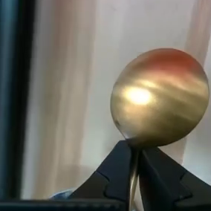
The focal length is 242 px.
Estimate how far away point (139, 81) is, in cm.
9.6
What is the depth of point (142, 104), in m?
0.094
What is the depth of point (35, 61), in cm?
14.8
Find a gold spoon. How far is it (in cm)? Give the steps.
Pixel: (160, 98)
Edges: (110, 96), (172, 142)
Span in pixels = √((172 − 110)² + (142 − 96)²) = 77 px
Physical span ≈ 3.2 cm
Distance from the camera = focal length × physical span ÷ span in pixels = 242 × 3.2 ÷ 77 = 10.1 cm
